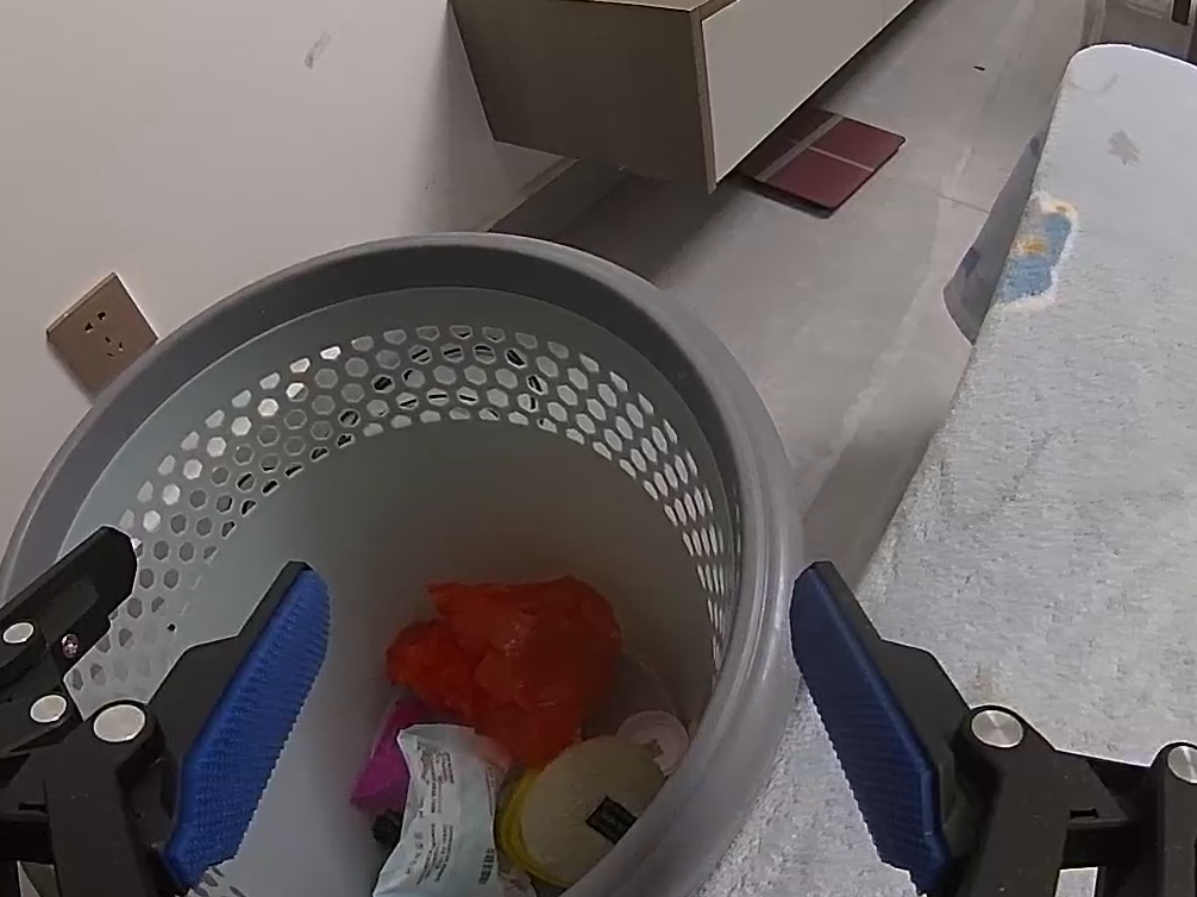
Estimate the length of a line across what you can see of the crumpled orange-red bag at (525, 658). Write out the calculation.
Real size ≈ 10.5 cm
Edges: (427, 600), (602, 704)
Size in pixels = √((602 - 427)² + (704 - 600)²) = 204 px
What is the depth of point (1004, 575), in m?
0.16
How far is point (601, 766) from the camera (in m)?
0.32
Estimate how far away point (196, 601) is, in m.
0.29
